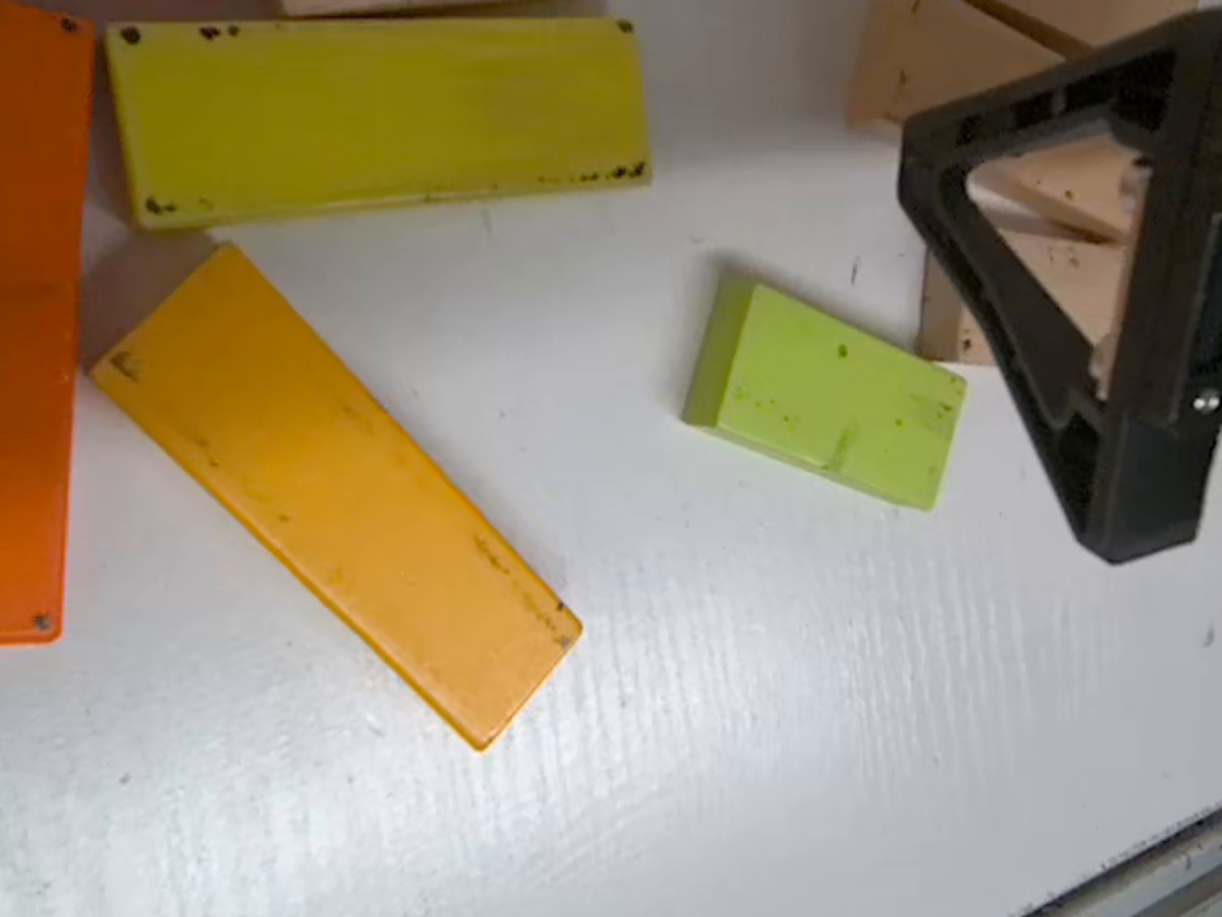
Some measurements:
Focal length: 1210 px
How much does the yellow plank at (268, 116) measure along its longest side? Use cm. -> 8.7 cm.
